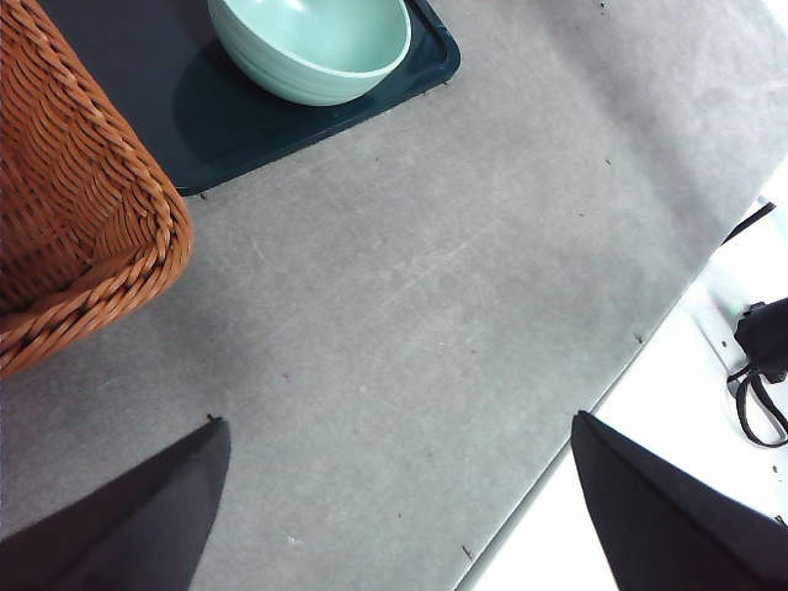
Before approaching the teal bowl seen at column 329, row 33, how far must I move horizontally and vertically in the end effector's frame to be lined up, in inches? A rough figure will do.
You'd move 2 inches left and 4 inches up.

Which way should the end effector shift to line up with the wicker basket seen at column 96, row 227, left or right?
From what I can see, left.

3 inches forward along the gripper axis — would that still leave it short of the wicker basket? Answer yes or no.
Yes

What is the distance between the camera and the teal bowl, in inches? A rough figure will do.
Roughly 15 inches.

